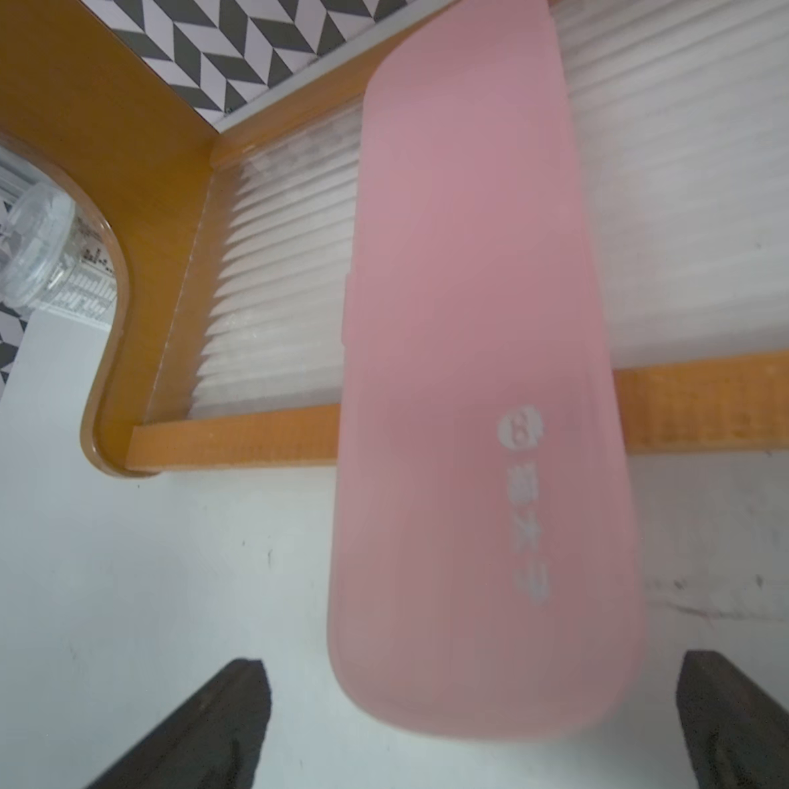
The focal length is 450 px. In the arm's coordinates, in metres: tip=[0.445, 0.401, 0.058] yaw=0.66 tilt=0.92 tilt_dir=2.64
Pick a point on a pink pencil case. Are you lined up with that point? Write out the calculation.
Pink pencil case: pixel (470, 345)
Going straight down, the gripper lands at: (499, 651)
Offset right in the picture ≈ 0.003 m
Offset up in the picture ≈ 0.075 m
Picture right, in the arm's axes = (cos(yaw), sin(yaw)) = (cos(0.66), sin(0.66)) = (0.790, 0.613)
Picture up, in the arm's axes = (-sin(yaw), cos(yaw)) = (-0.613, 0.790)
Move = offset right × picture right + offset up × picture up = 0.003 × (0.790, 0.613) + 0.075 × (-0.613, 0.790) = (-0.044, 0.061) m
Goal = tip + move = (0.445, 0.401) + (-0.044, 0.061) = (0.401, 0.462) m
Distance to move = √((-0.044)² + 0.061²) = 0.075 m
Lined up (within 0.02 m)? 0.075 ≥ 0.02, so no
